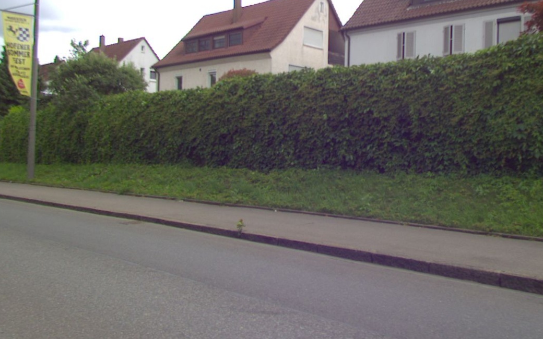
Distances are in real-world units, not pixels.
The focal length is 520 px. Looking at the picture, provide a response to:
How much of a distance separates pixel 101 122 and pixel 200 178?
846 centimetres

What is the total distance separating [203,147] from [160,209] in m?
5.48

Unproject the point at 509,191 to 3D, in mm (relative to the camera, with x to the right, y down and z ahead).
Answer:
(4623, 421, 9818)

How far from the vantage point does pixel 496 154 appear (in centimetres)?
1066

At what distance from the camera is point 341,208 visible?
11.3 m

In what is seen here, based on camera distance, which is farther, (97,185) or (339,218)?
(97,185)

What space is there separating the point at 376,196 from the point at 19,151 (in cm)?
2521

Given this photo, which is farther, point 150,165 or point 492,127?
point 150,165

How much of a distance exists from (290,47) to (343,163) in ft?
66.0

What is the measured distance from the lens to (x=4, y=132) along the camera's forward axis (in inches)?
1272

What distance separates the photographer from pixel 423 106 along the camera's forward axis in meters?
12.0

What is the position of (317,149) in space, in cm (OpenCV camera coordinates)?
(132, -54, 1463)

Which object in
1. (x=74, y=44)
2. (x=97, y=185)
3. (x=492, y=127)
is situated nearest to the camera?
(x=492, y=127)

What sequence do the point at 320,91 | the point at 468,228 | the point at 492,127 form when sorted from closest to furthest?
1. the point at 468,228
2. the point at 492,127
3. the point at 320,91

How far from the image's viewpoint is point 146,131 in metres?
21.2

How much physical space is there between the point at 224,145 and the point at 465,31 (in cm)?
1243

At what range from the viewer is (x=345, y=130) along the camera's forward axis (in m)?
13.6

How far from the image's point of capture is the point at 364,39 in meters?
26.6

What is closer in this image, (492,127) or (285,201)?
(492,127)

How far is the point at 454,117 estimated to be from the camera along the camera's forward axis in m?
11.5

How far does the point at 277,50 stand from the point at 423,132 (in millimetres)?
21092

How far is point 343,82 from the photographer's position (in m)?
13.8

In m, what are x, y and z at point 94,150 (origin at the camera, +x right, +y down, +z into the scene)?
(-7.91, -0.85, 24.19)
